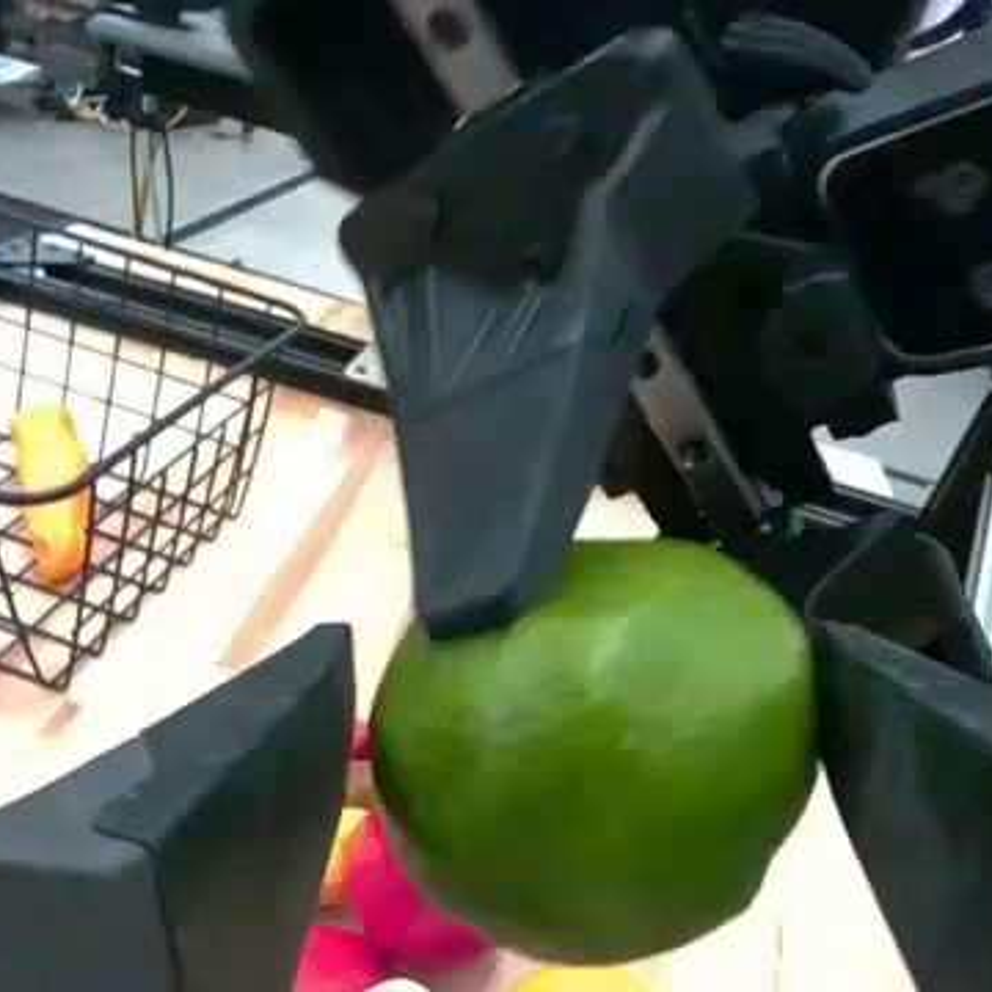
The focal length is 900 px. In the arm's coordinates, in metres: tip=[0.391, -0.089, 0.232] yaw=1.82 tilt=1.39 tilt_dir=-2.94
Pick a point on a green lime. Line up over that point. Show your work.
Green lime: at (596, 731)
Where the gripper would land: (586, 659)
Error right in the image ~ -0.006 m
Error up in the image ~ -0.026 m
Image right, in the arm's axes = (cos(yaw), sin(yaw)) = (cos(1.82), sin(1.82)) = (-0.247, 0.969)
Image up, in the arm's axes = (-sin(yaw), cos(yaw)) = (-0.969, -0.247)
Move = error right * image right + error up * image up = -0.006 * (-0.247, 0.969) + (-0.026) * (-0.969, -0.247) = (0.027, 0.001) m
New position = tip + move = (0.391, -0.089) + (0.027, 0.001) = (0.418, -0.088) m
Length of the move = sqrt(0.027**2 + 0.001**2) = 0.027 m
Lined up before moving (within 0.02 m)? 0.027 >= 0.02, so no
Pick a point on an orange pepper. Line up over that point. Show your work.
Orange pepper: at (45, 439)
Where the gripper would land: (586, 659)
Error right in the image ~ -0.210 m
Error up in the image ~ 0.339 m
Image right, in the arm's axes = (cos(yaw), sin(yaw)) = (cos(1.82), sin(1.82)) = (-0.247, 0.969)
Image up, in the arm's axes = (-sin(yaw), cos(yaw)) = (-0.969, -0.247)
Move = error right * image right + error up * image up = -0.210 * (-0.247, 0.969) + 0.339 * (-0.969, -0.247) = (-0.277, -0.287) m
New position = tip + move = (0.391, -0.089) + (-0.277, -0.287) = (0.114, -0.376) m
Length of the move = sqrt((-0.277)**2 + (-0.287)**2) = 0.399 m
Lined up before moving (within 0.02 m)? 0.399 >= 0.02, so no
